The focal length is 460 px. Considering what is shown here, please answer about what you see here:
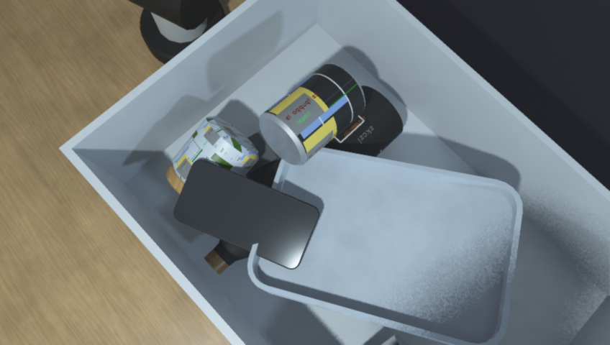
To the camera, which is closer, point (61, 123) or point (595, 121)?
point (61, 123)

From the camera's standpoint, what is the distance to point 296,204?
20.51 inches

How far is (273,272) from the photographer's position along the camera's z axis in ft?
1.737

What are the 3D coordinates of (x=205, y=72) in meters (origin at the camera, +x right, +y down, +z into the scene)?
(-0.126, -0.126, 0.583)

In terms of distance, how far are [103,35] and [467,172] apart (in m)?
0.592

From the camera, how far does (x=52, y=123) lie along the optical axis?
67.2 cm

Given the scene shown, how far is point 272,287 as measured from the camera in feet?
1.646

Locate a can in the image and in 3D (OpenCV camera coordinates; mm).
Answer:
(312, 113), at (8, -64, 498)

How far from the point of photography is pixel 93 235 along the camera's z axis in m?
0.634

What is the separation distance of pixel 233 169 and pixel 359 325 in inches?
10.65

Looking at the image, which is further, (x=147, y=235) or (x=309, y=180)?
(x=309, y=180)

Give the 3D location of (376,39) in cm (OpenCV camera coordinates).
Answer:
(9.8, -18.2, 62.8)

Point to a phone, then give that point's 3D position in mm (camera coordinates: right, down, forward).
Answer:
[246,213], at (-67, 47, 527)

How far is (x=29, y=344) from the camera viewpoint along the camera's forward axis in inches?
23.45

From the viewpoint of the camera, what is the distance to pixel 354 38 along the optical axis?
67.1 centimetres

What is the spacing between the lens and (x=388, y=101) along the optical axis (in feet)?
1.986

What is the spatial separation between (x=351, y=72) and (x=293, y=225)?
29.9 cm

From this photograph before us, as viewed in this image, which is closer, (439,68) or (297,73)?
(439,68)

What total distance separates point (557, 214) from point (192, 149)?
1.543ft

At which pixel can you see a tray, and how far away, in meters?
[402, 246], 0.513 meters
